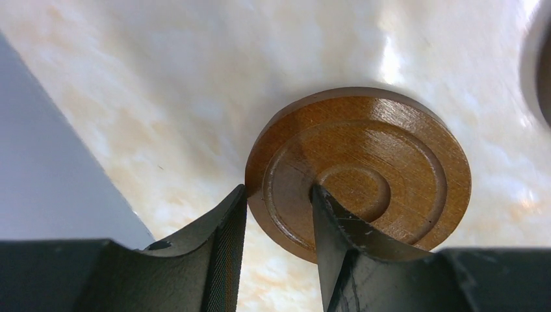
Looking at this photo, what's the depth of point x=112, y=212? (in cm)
approximately 19.9 centimetres
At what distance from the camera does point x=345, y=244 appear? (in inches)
approximately 2.9 inches
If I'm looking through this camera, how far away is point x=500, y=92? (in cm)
approximately 11.3 centimetres
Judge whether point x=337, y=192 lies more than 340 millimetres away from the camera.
nope
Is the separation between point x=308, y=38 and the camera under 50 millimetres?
nope
